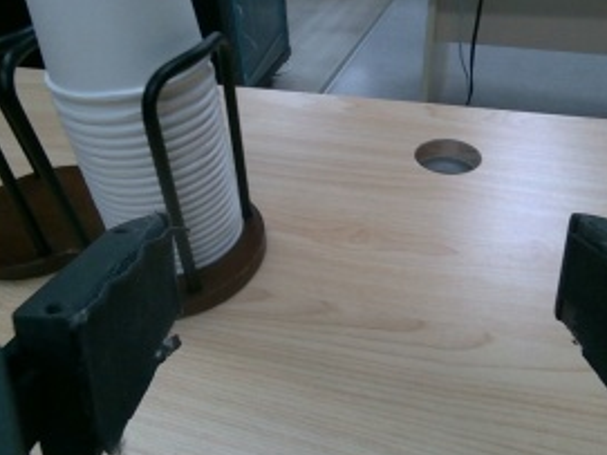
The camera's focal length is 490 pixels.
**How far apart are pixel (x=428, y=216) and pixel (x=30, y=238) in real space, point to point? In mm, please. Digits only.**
241

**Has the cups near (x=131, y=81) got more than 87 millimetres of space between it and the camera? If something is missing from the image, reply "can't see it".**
yes

